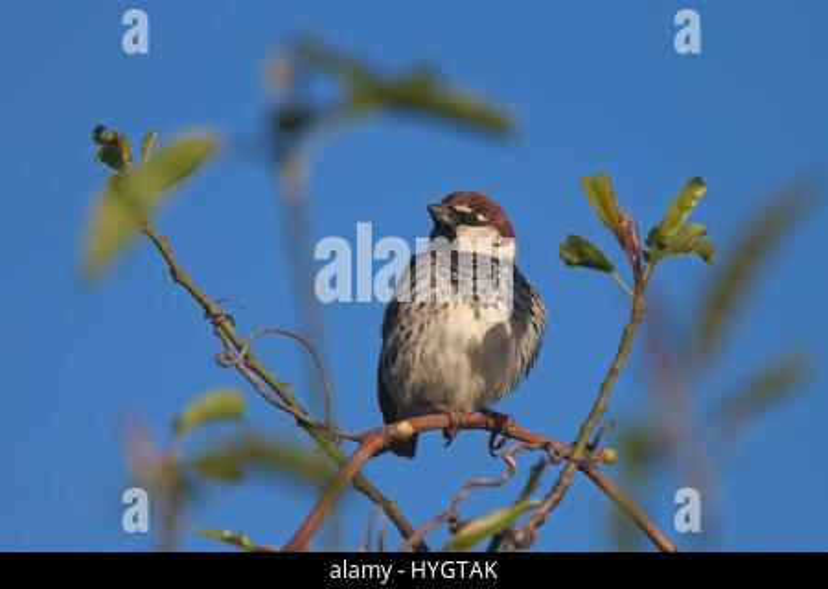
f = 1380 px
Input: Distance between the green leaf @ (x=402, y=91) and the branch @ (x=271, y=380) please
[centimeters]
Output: 22.9
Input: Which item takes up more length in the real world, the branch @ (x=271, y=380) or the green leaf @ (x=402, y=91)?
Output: branch
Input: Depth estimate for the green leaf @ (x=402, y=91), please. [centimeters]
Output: 42.5
